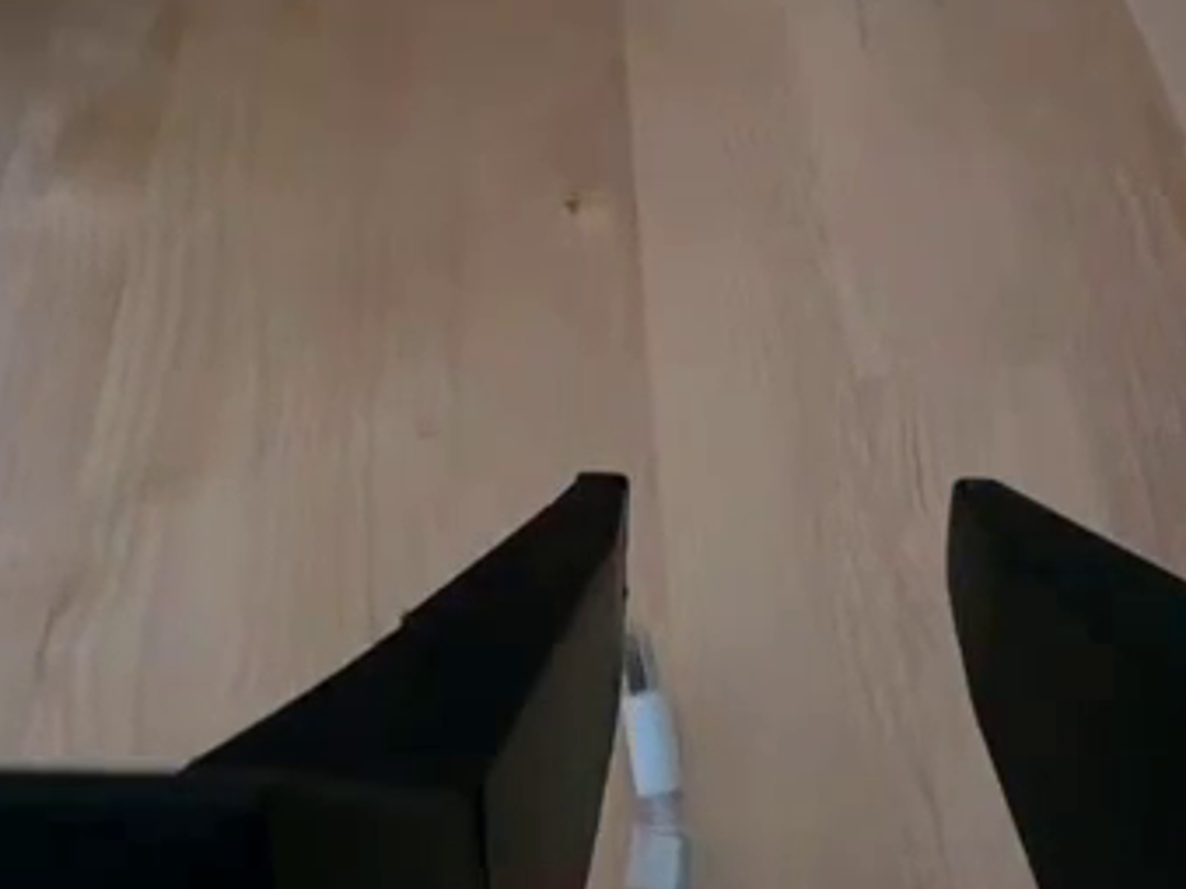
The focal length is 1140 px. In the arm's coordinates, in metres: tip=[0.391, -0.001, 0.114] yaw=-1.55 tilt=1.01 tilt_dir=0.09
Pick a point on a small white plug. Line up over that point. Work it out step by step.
Small white plug: pixel (655, 747)
Going straight down, the gripper lands at: (804, 825)
Offset right in the picture ≈ -0.026 m
Offset up in the picture ≈ 0.014 m
Picture right, in the arm's axes = (cos(yaw), sin(yaw)) = (cos(-1.55), sin(-1.55)) = (0.021, -1.000)
Picture up, in the arm's axes = (-sin(yaw), cos(yaw)) = (1.000, 0.021)
Move = offset right * picture right + offset up * picture up = -0.026 * (0.021, -1.000) + 0.014 * (1.000, 0.021) = (0.013, 0.026) m
Goal = tip + move = (0.391, -0.001) + (0.013, 0.026) = (0.404, 0.025) m
Distance to move = sqrt(0.013^2 + 0.026^2) = 0.029 m
Lined up before moving (within 0.02 m)? 0.029 >= 0.02, so no
